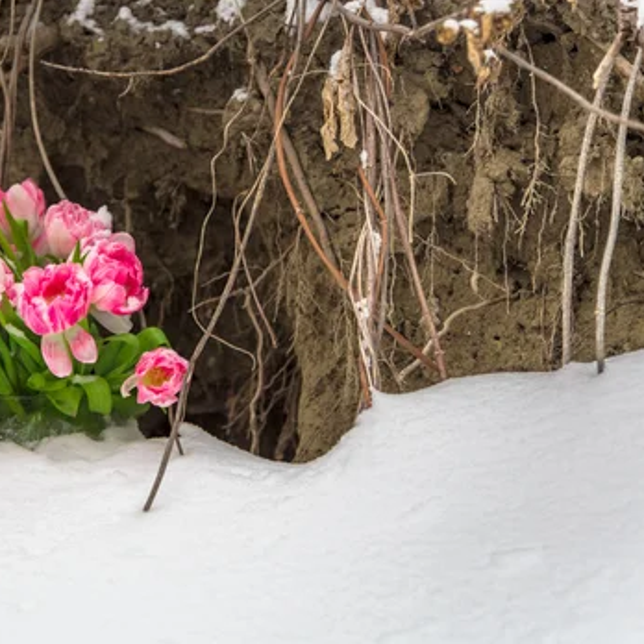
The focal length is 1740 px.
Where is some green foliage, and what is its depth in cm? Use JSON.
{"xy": [26, 385], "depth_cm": 143.8}
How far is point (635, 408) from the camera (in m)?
1.238
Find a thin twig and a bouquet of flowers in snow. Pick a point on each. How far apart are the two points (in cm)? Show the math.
Thin twig: pixel (615, 221), depth ≈ 127.7 cm
Bouquet of flowers in snow: pixel (6, 311), depth ≈ 141.4 cm
Difference across the image ≈ 46.6 cm
Depth difference = 141.4 - 127.7 = 13.7 cm
Total distance = √(difference across the image² + depth difference²) = √(46.6² + 13.7²) = 48.6 cm
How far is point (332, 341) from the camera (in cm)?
157.6
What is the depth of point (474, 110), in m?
1.469
